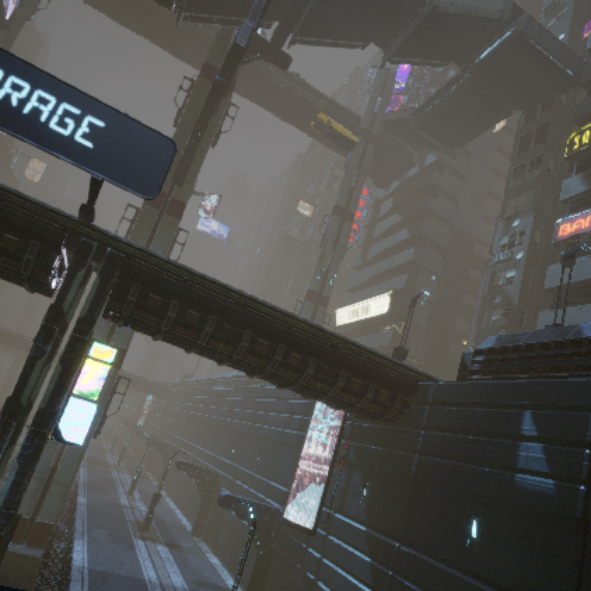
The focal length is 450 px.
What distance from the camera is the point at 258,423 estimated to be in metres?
31.3

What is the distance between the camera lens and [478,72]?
35898 millimetres

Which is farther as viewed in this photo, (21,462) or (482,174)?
(482,174)

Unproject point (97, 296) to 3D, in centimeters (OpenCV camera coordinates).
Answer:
(-636, 6, 1395)

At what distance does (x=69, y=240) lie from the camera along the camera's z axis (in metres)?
15.0

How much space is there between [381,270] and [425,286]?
18.9 ft

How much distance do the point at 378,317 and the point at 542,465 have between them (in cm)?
3297

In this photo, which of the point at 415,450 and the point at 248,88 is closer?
the point at 415,450

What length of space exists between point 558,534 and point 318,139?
47.0 meters

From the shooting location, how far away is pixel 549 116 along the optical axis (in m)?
36.1

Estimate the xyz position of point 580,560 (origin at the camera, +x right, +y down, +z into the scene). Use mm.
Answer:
(6739, 6347, 10608)

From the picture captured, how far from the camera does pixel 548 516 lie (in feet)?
38.4

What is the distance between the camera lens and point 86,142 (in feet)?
39.6

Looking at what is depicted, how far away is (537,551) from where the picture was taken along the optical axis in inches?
453

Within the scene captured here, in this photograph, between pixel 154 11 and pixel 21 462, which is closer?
pixel 21 462

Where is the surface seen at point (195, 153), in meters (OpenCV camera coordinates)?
(-5.91, -8.11, 26.50)

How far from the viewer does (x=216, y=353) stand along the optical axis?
1560cm

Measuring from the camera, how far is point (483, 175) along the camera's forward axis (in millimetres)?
51861

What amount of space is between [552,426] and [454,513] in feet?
13.8

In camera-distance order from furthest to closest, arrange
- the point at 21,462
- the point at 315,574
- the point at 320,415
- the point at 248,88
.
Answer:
the point at 248,88
the point at 320,415
the point at 315,574
the point at 21,462

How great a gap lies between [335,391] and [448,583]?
6935mm

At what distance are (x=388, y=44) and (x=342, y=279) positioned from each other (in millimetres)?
45223

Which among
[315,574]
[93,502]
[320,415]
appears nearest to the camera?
[315,574]
